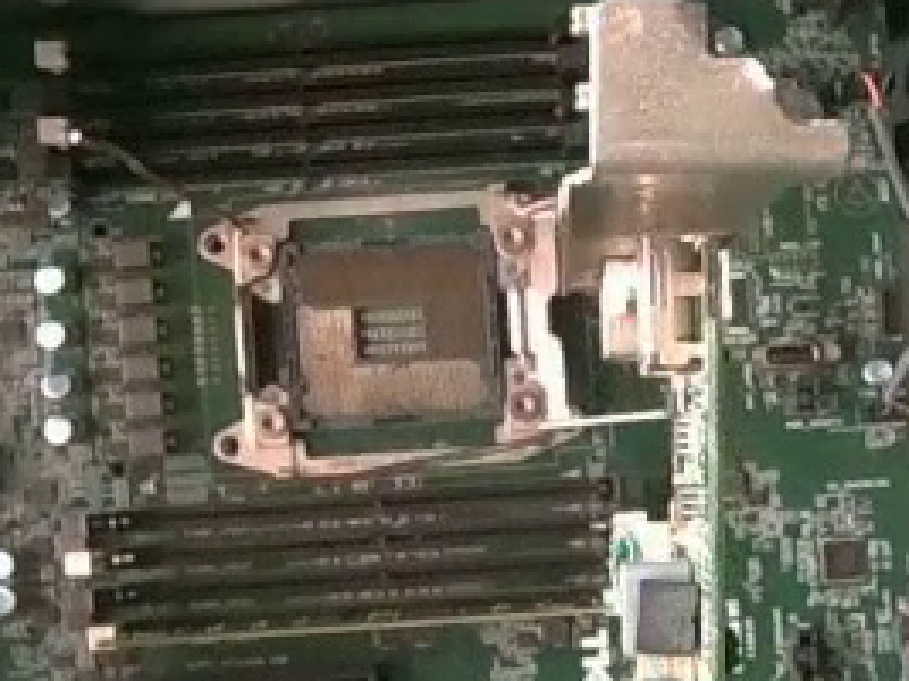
the CPU socket breadth (cm) = 9
sensor-to-motherboard at (318, 522) distance (cm) = 37
the CPU socket z distance from camera (cm) = 37
